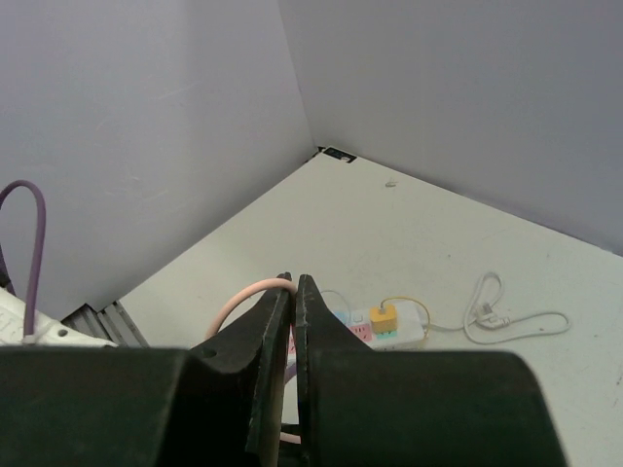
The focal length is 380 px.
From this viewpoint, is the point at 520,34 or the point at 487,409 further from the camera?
the point at 520,34

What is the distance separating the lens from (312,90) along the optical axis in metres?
1.02

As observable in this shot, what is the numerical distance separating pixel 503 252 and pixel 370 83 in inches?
18.34

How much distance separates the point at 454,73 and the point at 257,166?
0.55 m

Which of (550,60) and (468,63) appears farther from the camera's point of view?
(468,63)

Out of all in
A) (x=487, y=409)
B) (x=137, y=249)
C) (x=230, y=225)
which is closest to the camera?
(x=487, y=409)

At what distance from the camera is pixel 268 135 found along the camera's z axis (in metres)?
1.04

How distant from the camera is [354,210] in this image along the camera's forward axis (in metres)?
0.91

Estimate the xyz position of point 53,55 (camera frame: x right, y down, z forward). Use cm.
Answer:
(-44.5, -31.6, 64.8)

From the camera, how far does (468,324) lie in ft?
2.10

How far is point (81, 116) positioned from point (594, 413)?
0.97 m

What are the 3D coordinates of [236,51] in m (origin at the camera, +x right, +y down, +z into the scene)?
(-0.175, -0.436, 0.877)

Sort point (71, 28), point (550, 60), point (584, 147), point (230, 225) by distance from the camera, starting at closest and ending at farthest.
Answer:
1. point (550, 60)
2. point (584, 147)
3. point (71, 28)
4. point (230, 225)

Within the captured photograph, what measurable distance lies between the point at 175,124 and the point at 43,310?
499 mm

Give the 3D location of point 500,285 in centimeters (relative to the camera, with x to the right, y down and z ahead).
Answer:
(33.9, 8.3, 68.1)

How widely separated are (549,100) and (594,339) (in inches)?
15.03

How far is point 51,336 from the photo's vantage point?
333 mm

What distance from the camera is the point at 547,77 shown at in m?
0.59

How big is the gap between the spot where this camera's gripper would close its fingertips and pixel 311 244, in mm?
712

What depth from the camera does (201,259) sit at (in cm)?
91.2

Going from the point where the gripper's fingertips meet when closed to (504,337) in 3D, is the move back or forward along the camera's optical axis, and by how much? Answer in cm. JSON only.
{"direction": "forward", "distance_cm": 46.5}

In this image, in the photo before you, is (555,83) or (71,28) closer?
(555,83)

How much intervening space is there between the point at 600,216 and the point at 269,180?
30.65 inches

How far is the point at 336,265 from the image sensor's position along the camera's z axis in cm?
80.3

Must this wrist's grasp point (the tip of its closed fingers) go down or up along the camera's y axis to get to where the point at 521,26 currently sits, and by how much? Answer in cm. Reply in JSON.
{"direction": "up", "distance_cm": 33.9}

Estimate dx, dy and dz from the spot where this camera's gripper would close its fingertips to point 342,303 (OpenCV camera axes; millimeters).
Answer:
(64, 106, 583)

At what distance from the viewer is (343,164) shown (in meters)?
1.05
